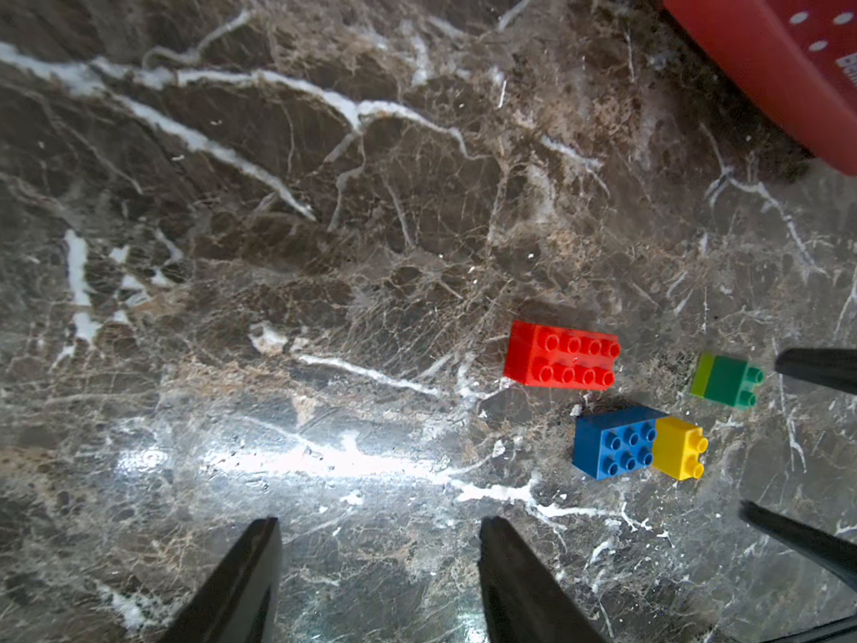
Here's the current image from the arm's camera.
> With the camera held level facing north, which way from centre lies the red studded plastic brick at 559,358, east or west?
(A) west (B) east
(B)
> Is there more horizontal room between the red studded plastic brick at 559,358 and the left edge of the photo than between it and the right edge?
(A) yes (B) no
(A)
